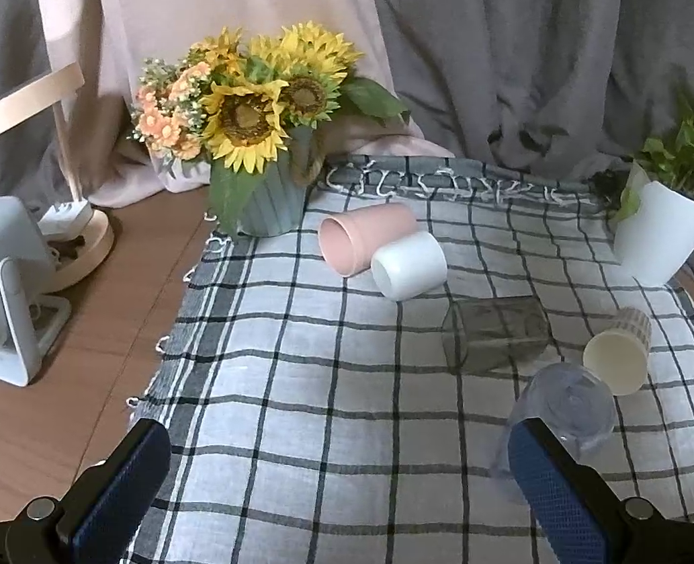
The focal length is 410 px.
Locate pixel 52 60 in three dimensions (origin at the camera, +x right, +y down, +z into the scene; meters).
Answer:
(-0.465, -0.363, 0.465)

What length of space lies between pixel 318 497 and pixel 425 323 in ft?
0.709

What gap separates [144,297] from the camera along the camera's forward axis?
0.481m

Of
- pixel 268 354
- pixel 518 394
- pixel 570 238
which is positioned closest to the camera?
pixel 518 394

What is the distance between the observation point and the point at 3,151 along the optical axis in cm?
57.7

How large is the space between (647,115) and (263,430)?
2.266 ft

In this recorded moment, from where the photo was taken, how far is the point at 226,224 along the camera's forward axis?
44.1cm

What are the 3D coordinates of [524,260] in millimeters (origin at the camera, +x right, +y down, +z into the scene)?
(235, -30, 513)

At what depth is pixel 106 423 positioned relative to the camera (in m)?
0.346

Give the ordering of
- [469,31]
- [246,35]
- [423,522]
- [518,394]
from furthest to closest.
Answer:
[246,35] → [469,31] → [518,394] → [423,522]

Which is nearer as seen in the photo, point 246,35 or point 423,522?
point 423,522

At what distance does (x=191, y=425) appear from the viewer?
345mm

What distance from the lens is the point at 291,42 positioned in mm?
426

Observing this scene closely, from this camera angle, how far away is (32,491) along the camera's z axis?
0.277m

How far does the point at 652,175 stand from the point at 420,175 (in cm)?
34.3

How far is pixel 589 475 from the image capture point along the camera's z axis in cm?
7.4

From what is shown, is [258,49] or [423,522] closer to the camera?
[423,522]

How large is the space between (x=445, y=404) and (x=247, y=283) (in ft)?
0.882

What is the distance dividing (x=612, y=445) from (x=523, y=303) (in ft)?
0.558

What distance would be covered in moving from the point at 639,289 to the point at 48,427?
75.6cm

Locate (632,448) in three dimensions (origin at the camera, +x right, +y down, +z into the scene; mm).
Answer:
(282, 158, 309)

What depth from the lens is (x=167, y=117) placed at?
1.159 feet
